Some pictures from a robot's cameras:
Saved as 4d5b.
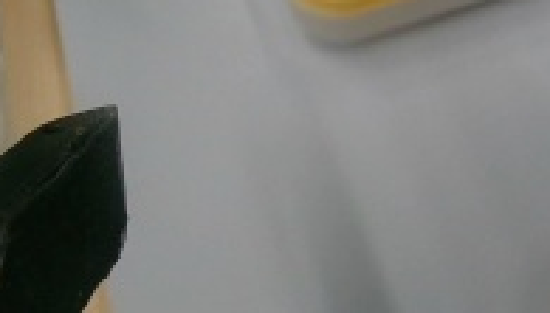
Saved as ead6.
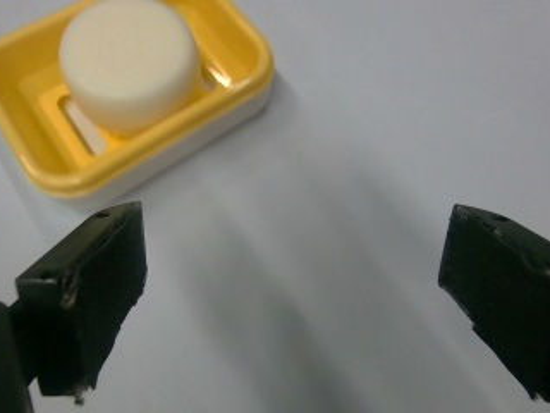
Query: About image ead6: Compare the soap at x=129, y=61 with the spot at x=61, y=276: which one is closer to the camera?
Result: The spot at x=61, y=276
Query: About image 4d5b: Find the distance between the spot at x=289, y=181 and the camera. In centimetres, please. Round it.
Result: ~23cm
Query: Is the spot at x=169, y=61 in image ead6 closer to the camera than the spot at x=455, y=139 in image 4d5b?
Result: Yes
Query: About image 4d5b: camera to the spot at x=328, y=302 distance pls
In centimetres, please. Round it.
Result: ~21cm
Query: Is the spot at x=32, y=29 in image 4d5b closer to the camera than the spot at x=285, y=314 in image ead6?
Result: No
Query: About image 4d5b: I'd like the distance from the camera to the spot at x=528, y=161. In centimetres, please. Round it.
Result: ~23cm
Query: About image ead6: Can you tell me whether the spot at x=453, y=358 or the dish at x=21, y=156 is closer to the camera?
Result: The dish at x=21, y=156
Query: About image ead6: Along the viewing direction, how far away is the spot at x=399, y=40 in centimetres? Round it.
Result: ~25cm
